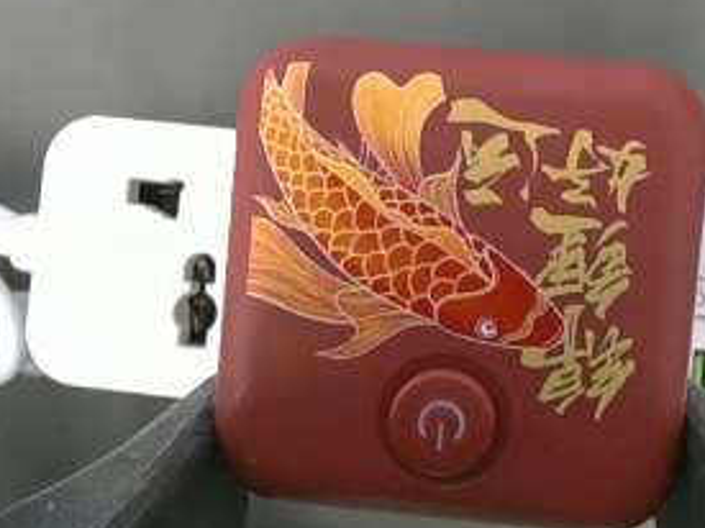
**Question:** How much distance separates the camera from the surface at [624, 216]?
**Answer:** Around 11.6 cm.

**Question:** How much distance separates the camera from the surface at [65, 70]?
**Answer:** Around 26.4 cm.

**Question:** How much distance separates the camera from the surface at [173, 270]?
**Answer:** Around 20.9 cm.

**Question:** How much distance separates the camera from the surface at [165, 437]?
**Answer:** Around 11.8 cm.

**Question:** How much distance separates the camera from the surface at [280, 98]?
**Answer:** Around 12.3 cm.

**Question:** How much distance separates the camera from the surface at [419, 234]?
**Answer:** Around 11.9 cm.

